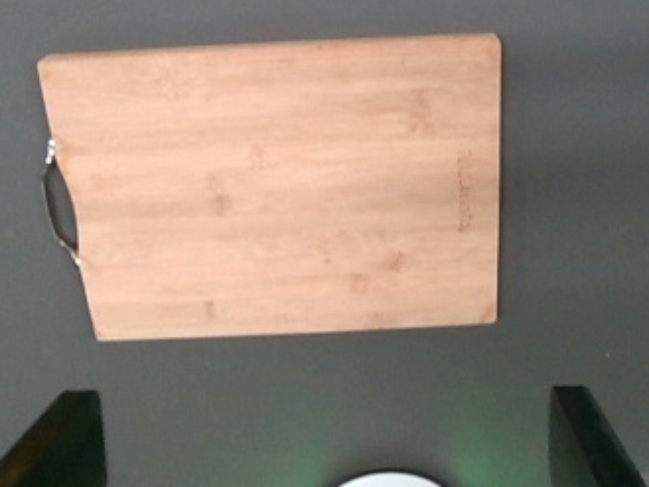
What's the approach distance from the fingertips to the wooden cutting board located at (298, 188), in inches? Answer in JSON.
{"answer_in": 16.4}
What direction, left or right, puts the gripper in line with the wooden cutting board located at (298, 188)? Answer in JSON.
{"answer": "left"}
